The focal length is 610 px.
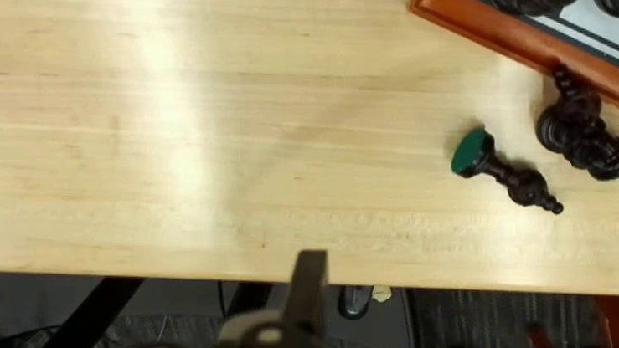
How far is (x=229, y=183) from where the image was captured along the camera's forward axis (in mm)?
365

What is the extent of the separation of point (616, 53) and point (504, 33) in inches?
2.21

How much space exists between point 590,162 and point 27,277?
4.803 feet

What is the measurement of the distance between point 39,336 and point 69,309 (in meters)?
0.12

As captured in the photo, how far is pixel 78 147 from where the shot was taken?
14.62 inches

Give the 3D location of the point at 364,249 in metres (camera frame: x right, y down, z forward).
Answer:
(0.033, 0.046, 0.366)

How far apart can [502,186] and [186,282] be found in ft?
4.06

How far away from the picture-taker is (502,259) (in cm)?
35.6

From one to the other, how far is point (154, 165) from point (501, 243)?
207mm

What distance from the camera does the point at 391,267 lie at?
0.37 m

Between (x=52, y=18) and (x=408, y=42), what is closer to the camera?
(x=408, y=42)

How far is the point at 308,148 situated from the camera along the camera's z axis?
35.1 centimetres

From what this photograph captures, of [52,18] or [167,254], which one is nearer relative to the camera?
[52,18]

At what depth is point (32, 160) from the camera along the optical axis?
378 millimetres

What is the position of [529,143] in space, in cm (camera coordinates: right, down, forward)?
(12.3, -1.7, 33.2)

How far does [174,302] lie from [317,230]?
1.23m

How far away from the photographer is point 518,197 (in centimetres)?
32.4

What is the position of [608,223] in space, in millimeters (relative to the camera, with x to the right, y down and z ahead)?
(174, 29, 340)

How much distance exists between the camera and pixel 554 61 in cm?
30.2

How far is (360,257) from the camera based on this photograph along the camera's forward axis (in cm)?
36.8

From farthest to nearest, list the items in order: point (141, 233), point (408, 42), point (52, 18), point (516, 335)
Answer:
point (516, 335) > point (141, 233) > point (52, 18) > point (408, 42)

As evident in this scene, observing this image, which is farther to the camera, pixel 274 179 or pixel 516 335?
pixel 516 335

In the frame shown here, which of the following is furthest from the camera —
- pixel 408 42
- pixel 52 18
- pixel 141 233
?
pixel 141 233
